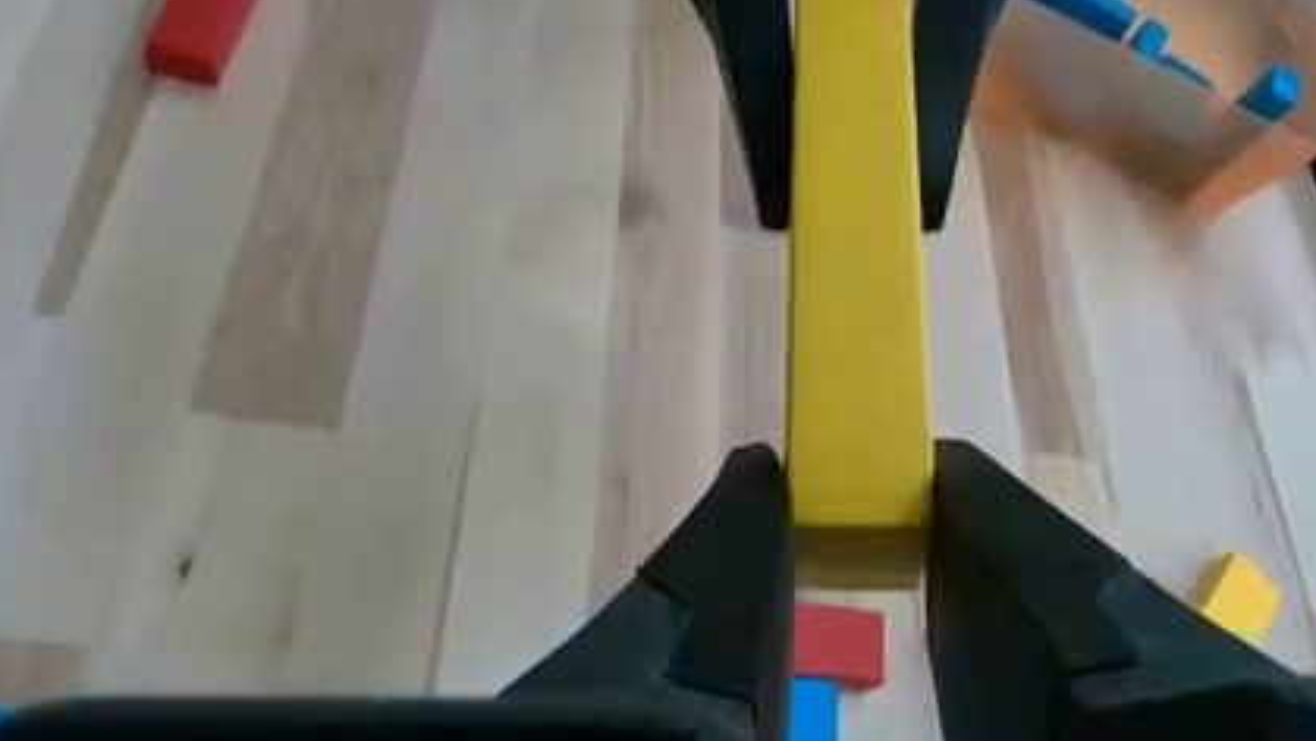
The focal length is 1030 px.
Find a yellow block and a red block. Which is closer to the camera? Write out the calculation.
Yellow block: at (862, 434), depth ≈ 10.2 cm
Red block: at (205, 14), depth ≈ 38.5 cm
Comparison: 10.2 < 38.5
Closer to the camera: yellow block
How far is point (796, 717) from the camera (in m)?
0.321
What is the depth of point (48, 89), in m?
0.363
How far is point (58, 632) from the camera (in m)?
0.281
